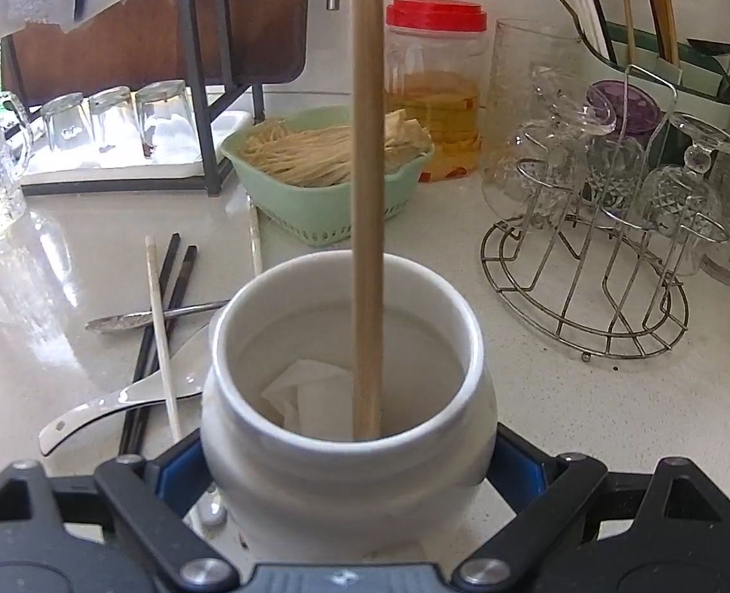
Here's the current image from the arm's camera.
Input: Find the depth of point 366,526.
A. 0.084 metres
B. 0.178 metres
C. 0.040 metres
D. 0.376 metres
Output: A.
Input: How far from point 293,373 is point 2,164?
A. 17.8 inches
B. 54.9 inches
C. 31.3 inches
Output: A.
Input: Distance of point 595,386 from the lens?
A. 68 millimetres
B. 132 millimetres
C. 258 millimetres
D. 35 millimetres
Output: C.
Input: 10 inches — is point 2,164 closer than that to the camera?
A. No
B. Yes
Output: A.
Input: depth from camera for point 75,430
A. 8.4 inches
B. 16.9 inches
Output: A.
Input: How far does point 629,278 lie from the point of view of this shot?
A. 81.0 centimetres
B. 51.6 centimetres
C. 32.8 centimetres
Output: C.
